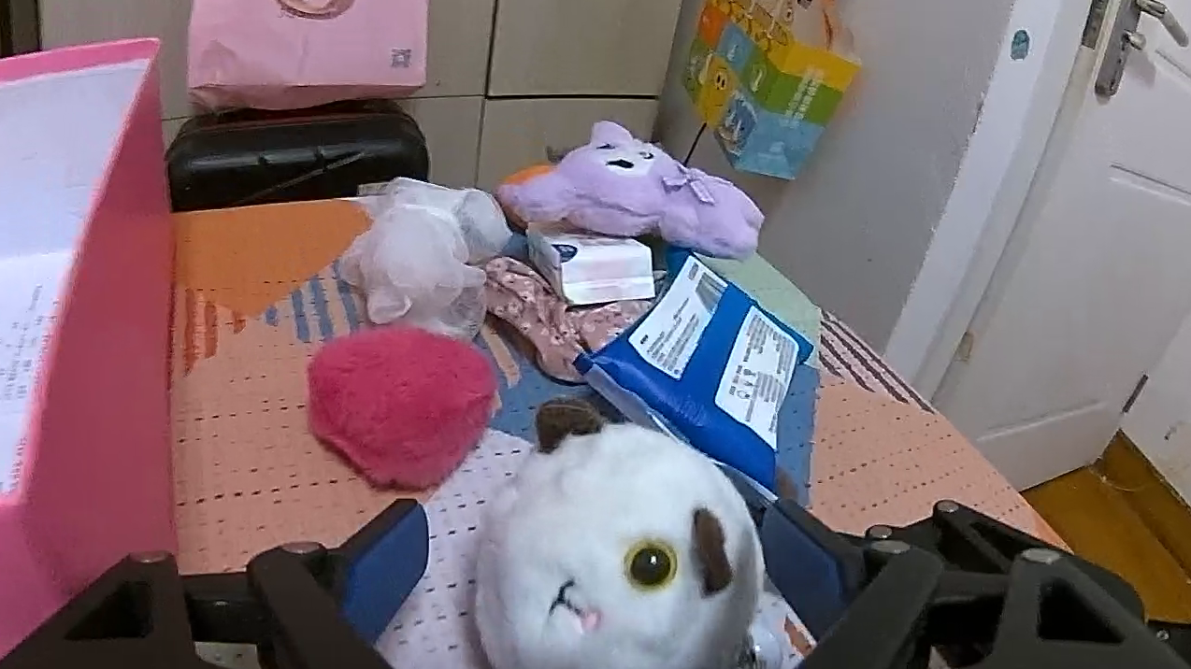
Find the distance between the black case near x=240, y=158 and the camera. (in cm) about 75.3 cm
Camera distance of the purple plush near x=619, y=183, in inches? about 12.2 in
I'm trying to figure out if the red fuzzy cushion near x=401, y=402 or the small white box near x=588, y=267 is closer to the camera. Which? the red fuzzy cushion
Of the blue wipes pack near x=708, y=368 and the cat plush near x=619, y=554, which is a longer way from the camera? the blue wipes pack
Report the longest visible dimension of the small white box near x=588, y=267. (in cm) about 5.5 cm
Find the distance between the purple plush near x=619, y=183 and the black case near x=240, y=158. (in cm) about 64.1 cm
